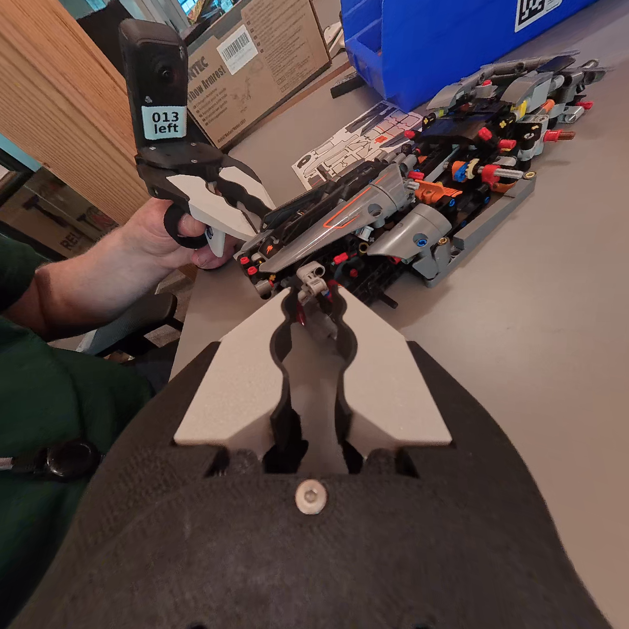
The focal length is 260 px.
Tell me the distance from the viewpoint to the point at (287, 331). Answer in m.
0.103 meters

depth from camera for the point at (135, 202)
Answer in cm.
56.5 centimeters

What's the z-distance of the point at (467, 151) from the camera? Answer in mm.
183 millimeters

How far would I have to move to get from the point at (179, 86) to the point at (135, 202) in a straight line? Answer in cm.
43.8 centimeters

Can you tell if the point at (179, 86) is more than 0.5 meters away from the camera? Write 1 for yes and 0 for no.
0

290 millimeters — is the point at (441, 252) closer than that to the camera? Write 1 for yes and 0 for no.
1

